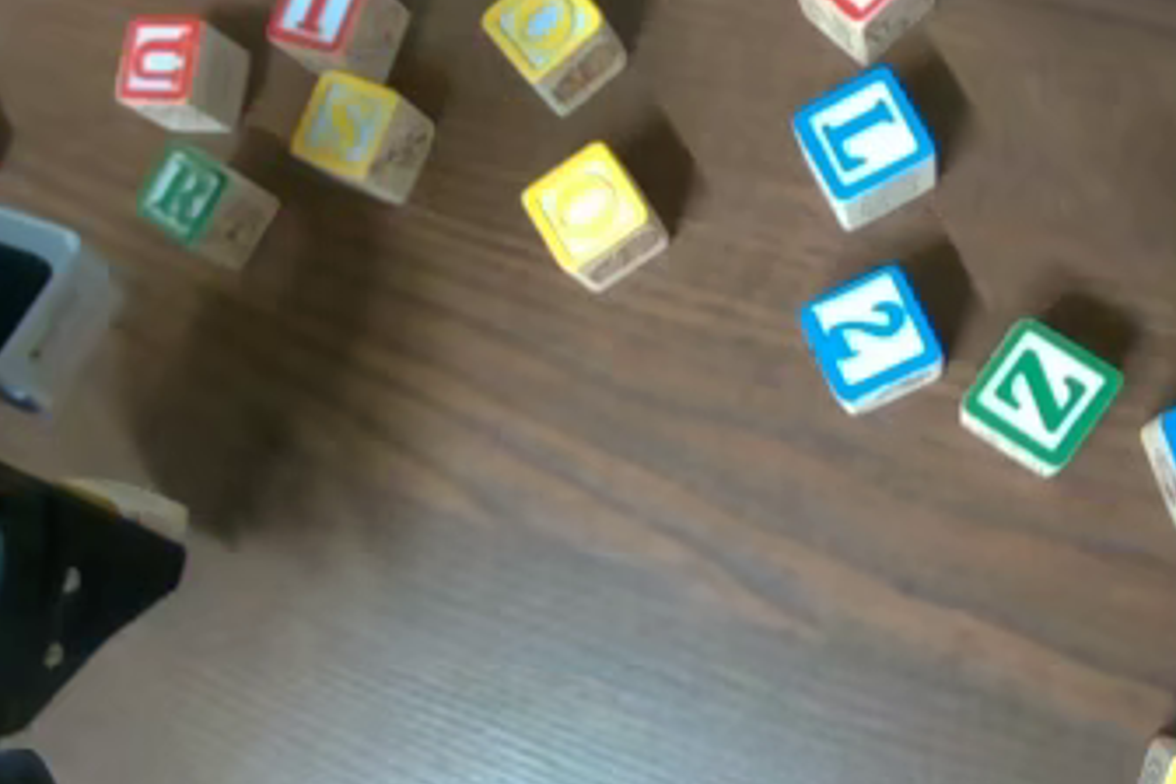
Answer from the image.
To slide the green block @ (1044, 393) toward the centre of the photo, which side of it should I push, left or right?
right
To swap the places of the yellow block @ (537, 19) and the green block @ (1044, 393), which way in the image must the yellow block @ (537, 19) move, left or right?
right
